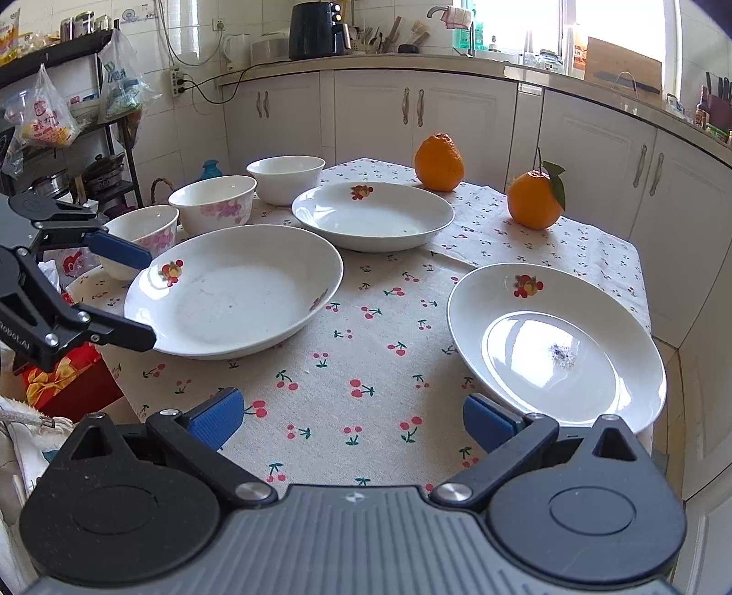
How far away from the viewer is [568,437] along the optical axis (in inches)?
2.95

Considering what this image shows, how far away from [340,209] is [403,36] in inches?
60.26

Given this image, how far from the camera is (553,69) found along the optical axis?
93.4 centimetres

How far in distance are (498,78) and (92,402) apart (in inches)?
50.81

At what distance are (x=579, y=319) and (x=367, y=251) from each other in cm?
20.9

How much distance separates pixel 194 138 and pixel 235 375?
1.905 metres

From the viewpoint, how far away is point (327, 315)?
265mm

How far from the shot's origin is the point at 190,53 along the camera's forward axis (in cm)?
126.6

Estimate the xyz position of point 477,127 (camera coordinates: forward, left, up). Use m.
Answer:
(0.964, -0.404, 0.621)

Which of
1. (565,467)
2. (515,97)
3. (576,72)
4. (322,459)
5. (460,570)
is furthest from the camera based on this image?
(576,72)

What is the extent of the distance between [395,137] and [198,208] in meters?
1.063

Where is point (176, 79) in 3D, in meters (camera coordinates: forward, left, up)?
(1.273, 0.932, 1.216)

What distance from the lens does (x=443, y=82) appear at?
93.5cm

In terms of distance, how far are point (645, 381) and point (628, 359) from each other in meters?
0.029

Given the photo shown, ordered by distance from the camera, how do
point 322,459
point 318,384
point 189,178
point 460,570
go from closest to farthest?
point 460,570
point 322,459
point 318,384
point 189,178

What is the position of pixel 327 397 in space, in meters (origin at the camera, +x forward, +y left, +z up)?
(0.205, 0.018, -0.051)

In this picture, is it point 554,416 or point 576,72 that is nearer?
point 554,416

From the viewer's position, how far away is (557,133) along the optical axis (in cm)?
80.8

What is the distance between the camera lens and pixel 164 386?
202 millimetres

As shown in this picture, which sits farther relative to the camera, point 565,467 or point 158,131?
point 158,131

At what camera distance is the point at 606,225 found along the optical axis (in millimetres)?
850

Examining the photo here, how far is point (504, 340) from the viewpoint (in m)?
0.238

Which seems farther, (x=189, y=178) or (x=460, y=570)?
(x=189, y=178)
